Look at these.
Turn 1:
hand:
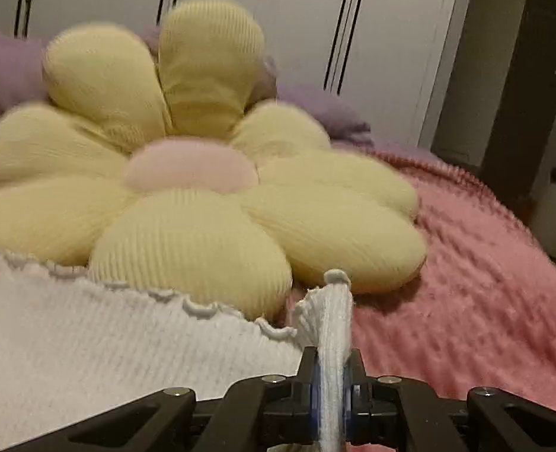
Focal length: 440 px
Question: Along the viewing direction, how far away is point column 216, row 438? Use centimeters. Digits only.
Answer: 7.0

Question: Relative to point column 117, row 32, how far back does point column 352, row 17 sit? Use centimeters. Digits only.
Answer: 120.5

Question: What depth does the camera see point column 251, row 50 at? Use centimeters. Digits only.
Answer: 55.0

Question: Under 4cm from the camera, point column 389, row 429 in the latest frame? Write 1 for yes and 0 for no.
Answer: 0

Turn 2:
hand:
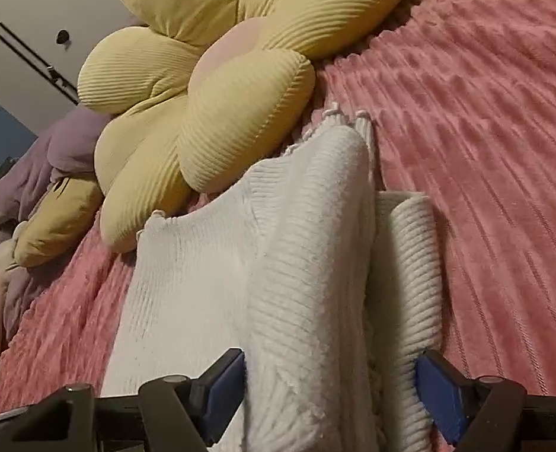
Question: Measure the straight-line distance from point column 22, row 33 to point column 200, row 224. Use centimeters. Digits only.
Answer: 233.5

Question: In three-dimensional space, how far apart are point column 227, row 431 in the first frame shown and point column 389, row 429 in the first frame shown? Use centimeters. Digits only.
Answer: 3.6

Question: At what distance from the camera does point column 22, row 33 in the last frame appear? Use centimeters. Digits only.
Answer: 189.8

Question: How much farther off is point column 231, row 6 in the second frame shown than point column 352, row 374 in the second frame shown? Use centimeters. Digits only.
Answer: 45.3

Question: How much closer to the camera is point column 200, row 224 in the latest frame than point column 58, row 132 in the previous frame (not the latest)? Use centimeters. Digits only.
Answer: 17.4

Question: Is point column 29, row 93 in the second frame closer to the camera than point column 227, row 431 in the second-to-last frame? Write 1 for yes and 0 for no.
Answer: 0

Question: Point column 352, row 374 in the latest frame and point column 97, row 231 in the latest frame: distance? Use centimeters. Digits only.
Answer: 67.4

